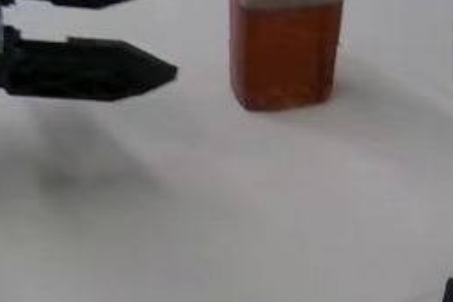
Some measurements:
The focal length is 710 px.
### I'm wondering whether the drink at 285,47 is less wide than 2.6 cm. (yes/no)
no

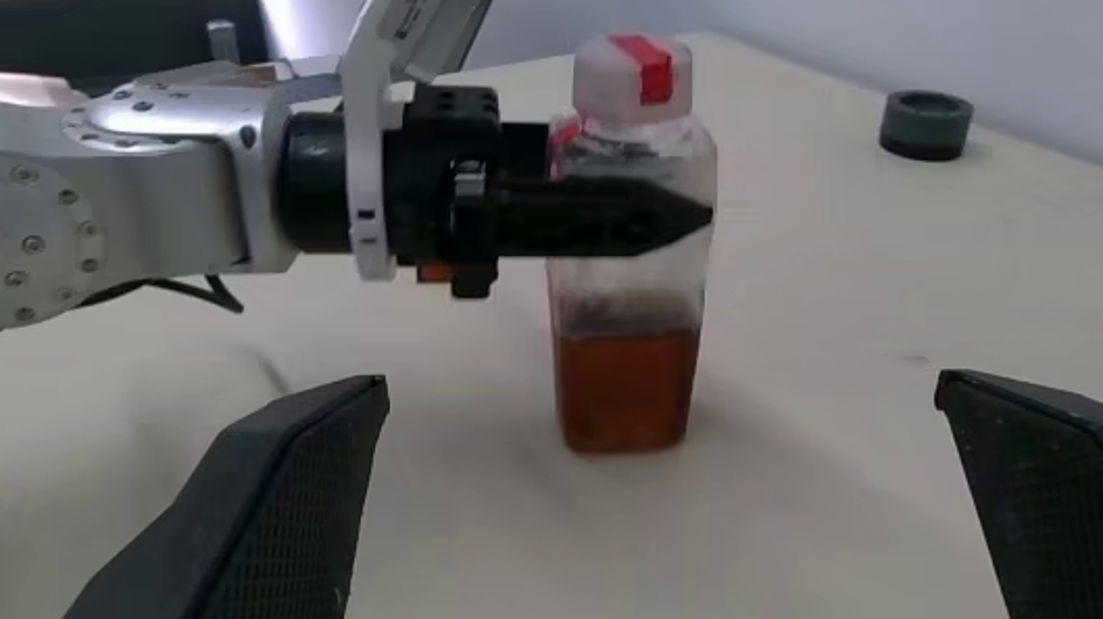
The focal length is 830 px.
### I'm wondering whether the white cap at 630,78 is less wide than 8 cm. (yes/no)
yes

